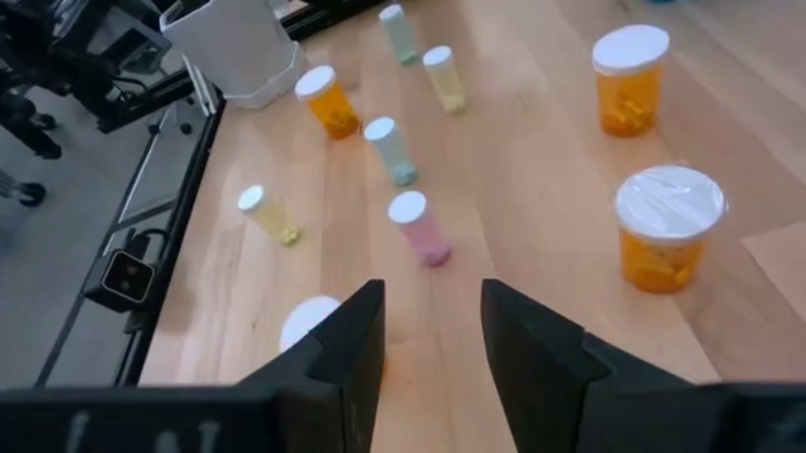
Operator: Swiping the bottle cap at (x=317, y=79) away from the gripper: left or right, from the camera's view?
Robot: left
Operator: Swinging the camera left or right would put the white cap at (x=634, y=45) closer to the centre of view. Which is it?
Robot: right
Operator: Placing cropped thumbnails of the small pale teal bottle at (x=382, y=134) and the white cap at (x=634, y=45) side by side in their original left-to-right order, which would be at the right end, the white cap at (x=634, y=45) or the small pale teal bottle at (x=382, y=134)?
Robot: the white cap
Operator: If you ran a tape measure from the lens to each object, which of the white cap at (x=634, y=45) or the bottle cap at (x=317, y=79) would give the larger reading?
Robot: the bottle cap
